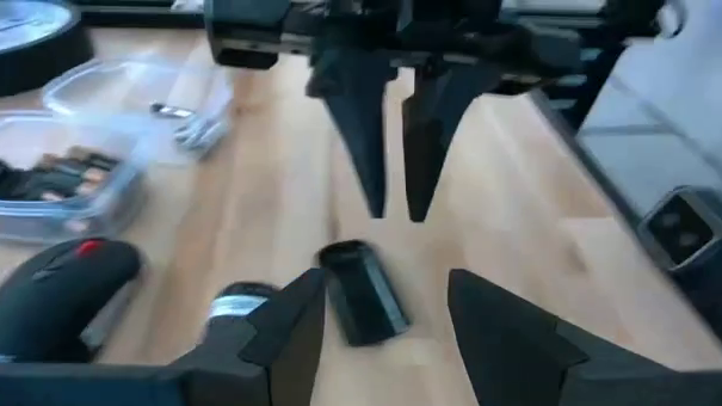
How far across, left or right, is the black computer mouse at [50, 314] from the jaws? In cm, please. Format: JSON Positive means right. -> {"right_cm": -16.7}
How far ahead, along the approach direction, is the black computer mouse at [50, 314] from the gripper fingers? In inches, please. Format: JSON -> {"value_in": 2.9}
